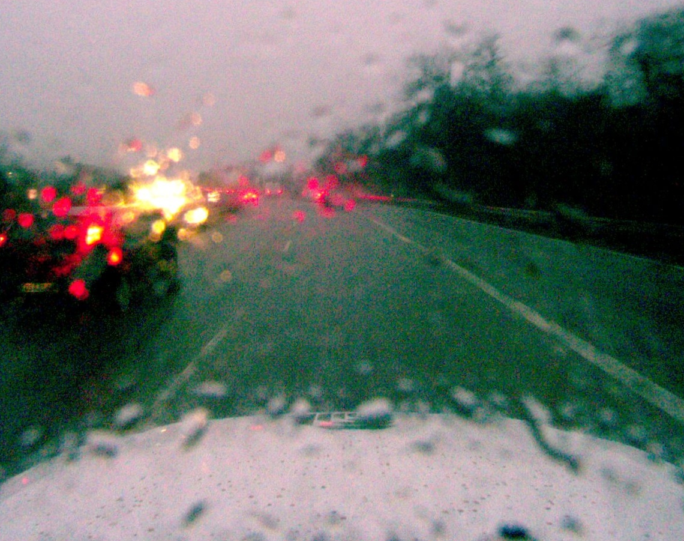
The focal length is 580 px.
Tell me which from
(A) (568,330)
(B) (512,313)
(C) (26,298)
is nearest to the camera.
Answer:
(C) (26,298)

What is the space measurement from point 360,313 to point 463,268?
431cm

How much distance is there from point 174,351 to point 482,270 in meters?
6.57

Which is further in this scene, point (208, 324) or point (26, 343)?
point (208, 324)

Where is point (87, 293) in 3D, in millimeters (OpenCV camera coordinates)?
(-2807, 234, 6487)

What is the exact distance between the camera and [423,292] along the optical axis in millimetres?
9118

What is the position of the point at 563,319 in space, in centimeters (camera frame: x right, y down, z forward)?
(260, 55, 699)

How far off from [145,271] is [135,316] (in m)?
1.13

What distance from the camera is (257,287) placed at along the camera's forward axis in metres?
9.65

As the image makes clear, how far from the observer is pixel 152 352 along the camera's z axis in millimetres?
5948

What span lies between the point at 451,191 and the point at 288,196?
42.1m

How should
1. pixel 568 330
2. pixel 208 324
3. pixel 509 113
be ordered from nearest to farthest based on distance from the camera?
pixel 568 330 → pixel 208 324 → pixel 509 113

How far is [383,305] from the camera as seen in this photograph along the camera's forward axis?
8026 mm

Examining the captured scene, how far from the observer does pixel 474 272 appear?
10.8 metres

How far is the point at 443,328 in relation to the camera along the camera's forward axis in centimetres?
664

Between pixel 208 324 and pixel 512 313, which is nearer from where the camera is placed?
pixel 208 324

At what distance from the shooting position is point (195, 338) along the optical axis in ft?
21.4

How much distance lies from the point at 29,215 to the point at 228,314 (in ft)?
8.67

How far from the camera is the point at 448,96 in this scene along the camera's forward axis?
201 feet

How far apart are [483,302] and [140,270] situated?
502 cm

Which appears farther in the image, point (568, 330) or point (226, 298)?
point (226, 298)

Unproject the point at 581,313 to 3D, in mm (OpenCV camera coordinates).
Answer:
(2975, 507, 7376)

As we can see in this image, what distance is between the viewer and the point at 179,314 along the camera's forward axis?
779 centimetres
